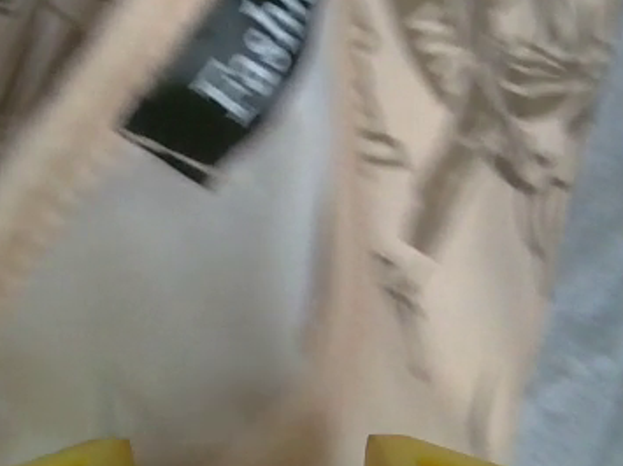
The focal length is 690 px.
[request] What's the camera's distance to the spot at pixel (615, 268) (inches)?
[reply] approximately 9.1 in
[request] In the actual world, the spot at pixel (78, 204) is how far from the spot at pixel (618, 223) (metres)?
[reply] approximately 0.180 m
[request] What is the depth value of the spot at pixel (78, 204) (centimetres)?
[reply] approximately 11.5 cm
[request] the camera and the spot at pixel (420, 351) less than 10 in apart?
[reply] yes
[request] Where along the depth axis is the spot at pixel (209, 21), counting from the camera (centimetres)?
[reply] approximately 11.8 cm
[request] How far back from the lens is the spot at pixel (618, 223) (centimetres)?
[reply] approximately 23.1 cm
